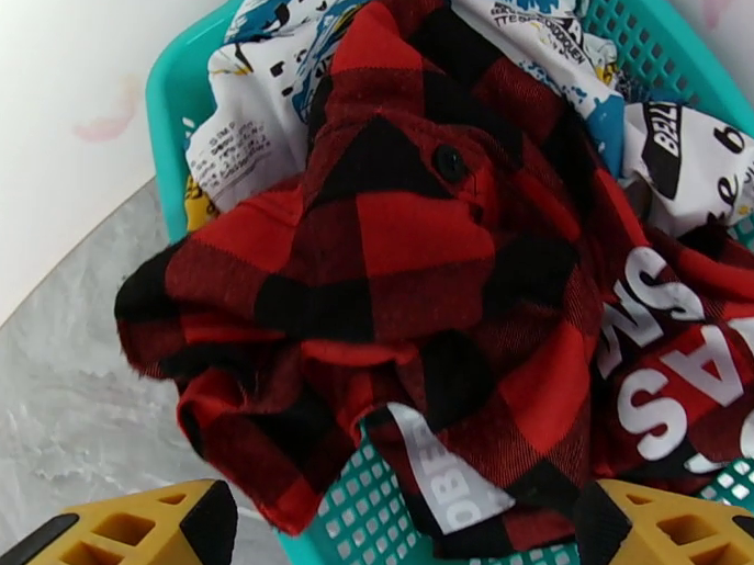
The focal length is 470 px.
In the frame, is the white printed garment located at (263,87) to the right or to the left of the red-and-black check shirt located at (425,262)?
left
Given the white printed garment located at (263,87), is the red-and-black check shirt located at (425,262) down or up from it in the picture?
down
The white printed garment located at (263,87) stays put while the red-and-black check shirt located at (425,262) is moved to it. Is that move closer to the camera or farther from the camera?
farther
